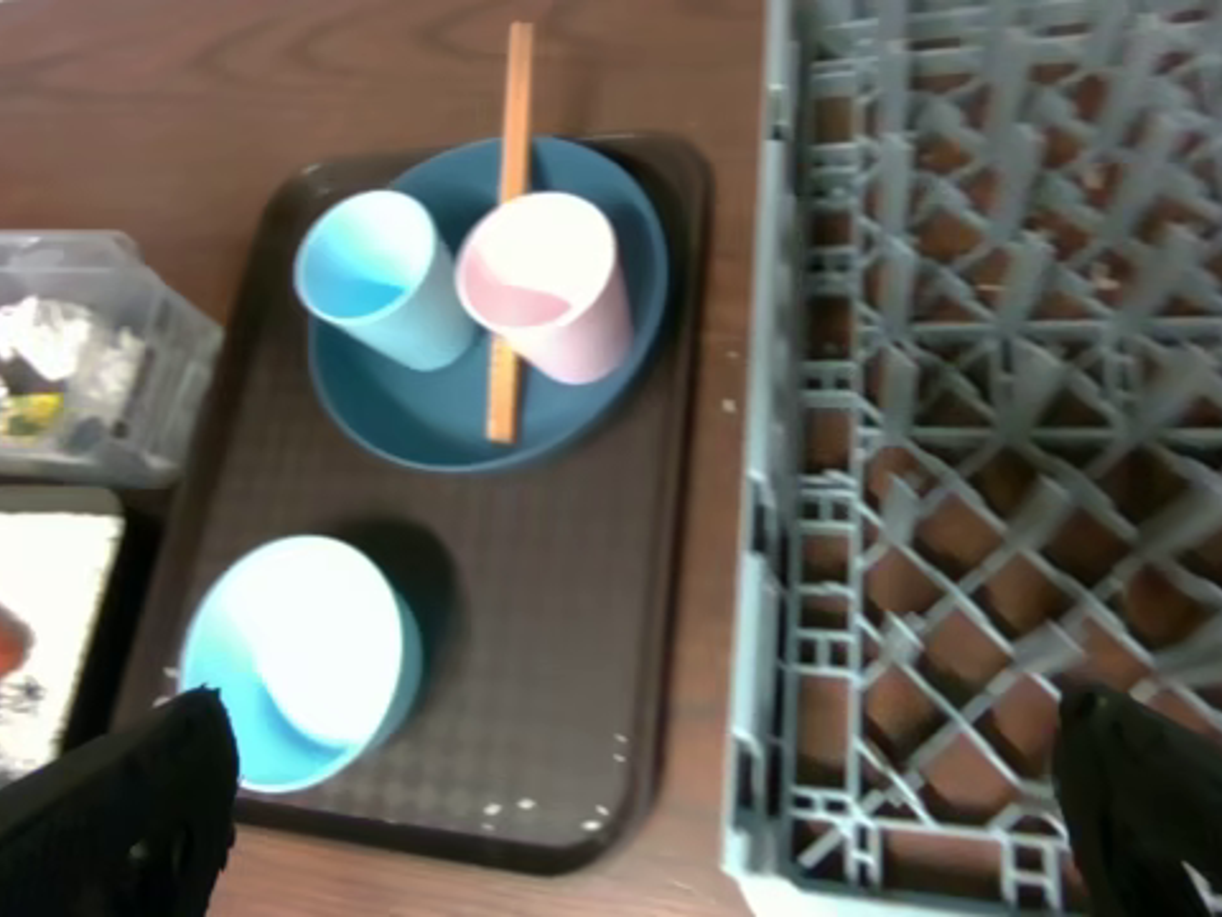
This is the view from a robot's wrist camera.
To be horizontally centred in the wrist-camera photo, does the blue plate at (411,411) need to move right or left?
right

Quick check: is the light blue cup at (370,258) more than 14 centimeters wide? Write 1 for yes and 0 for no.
0

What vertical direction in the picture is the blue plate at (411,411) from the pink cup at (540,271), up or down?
down

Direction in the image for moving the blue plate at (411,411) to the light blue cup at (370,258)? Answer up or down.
up

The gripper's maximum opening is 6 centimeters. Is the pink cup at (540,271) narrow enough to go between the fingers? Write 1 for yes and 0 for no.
0

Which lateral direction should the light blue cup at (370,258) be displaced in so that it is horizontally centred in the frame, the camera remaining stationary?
right

